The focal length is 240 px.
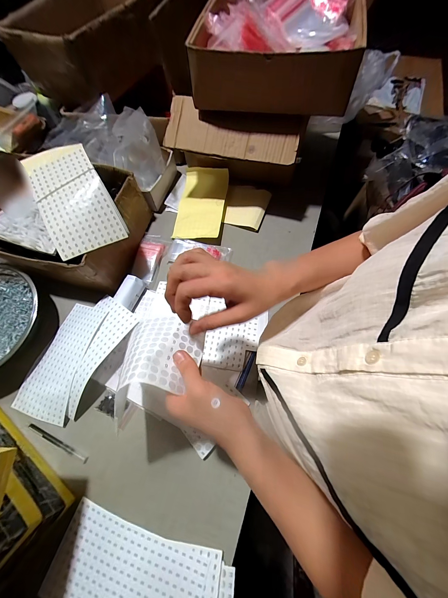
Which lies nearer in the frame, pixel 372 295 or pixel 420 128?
pixel 372 295

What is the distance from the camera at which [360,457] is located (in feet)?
0.53

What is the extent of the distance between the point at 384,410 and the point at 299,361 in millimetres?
110

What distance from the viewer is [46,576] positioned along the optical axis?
0.37 metres

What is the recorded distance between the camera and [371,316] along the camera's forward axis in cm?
20.5

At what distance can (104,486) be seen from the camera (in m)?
0.41

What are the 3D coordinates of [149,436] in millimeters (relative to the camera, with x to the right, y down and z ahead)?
(-135, 251, 437)

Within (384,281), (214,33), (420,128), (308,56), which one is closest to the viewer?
(384,281)

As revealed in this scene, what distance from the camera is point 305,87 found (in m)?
0.42

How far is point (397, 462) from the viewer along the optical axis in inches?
5.71

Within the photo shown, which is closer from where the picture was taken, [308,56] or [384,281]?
[384,281]

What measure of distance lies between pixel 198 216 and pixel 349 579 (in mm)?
645

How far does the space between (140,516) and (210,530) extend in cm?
11.6

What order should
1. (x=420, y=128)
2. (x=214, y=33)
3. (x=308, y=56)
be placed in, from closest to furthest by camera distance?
(x=308, y=56) < (x=214, y=33) < (x=420, y=128)

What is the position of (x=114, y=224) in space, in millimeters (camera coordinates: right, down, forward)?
(-213, -144, 465)

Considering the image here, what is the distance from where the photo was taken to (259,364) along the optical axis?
0.31m

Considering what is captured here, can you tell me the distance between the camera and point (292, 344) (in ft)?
0.94

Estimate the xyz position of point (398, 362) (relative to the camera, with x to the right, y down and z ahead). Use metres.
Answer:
(0.124, 0.045, 0.170)

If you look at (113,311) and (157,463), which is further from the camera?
(113,311)

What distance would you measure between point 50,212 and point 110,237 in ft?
0.35

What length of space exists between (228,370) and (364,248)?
0.32 meters

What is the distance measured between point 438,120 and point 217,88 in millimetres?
738

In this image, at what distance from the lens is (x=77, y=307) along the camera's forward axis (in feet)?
1.77
